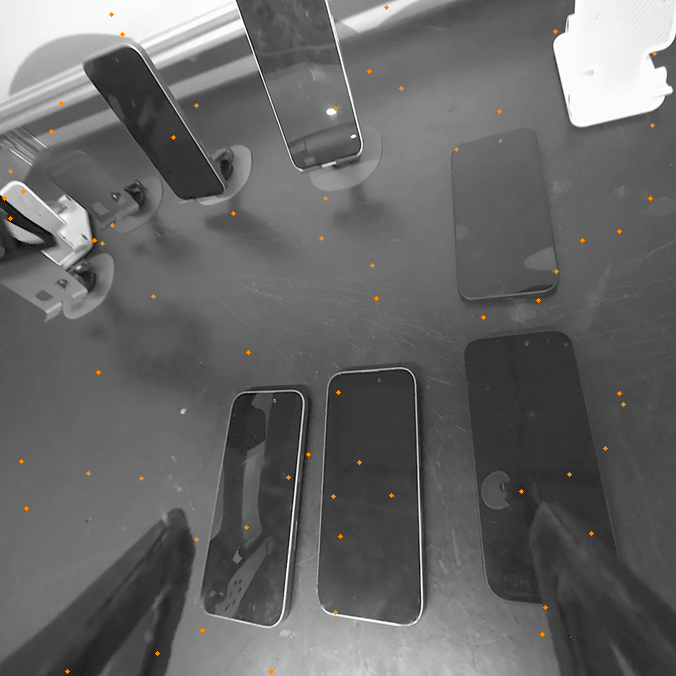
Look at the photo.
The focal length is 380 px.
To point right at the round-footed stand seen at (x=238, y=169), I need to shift 138 mm to the left and 23 mm up.
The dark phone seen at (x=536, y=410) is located 188 mm from the end effector's fingertips.
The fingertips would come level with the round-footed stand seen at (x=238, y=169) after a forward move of 427 mm.
